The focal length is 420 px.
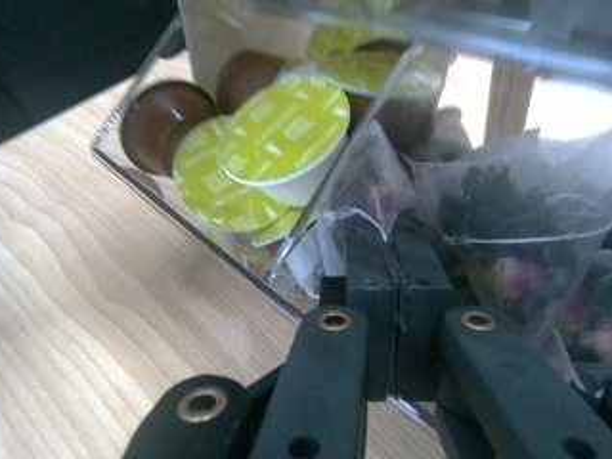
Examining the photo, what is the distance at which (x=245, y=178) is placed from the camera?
149 millimetres

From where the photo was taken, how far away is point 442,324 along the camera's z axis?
0.070m

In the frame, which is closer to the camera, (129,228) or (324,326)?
(324,326)

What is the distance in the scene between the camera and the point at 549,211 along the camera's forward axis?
10.9 centimetres

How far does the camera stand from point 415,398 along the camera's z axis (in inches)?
3.10

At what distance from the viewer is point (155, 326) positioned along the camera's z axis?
22.5 cm

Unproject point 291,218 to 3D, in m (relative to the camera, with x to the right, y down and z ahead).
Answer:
(-0.005, -0.004, 0.174)

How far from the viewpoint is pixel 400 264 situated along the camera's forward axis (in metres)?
0.084

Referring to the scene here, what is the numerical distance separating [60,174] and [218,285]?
0.651 ft

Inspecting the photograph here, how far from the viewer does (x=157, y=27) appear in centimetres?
105.5

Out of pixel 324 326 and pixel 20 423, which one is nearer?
pixel 324 326

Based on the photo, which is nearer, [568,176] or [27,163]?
[568,176]

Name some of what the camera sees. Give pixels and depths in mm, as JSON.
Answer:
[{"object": "tea bag", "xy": [515, 224], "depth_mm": 93}]

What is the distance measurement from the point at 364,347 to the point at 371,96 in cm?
10.9

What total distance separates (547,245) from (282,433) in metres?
0.080

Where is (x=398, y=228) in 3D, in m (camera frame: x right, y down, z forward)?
(0.022, 0.000, 0.098)

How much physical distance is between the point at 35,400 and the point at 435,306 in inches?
8.46

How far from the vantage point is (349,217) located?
11.0 cm
